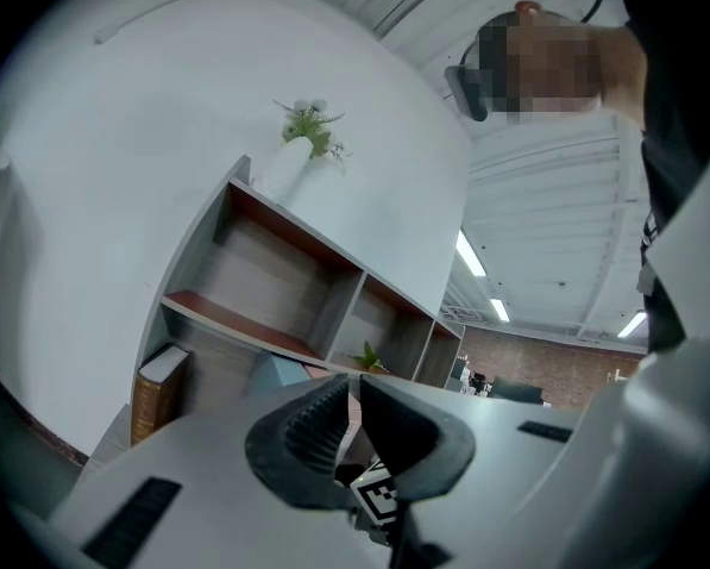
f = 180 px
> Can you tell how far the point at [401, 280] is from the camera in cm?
~63.4 centimetres
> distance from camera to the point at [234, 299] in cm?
~34.6 centimetres
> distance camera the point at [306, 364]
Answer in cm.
~32.5 centimetres
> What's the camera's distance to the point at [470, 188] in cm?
~159.7 centimetres
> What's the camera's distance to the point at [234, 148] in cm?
~32.6 centimetres
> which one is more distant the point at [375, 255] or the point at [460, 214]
The point at [460, 214]
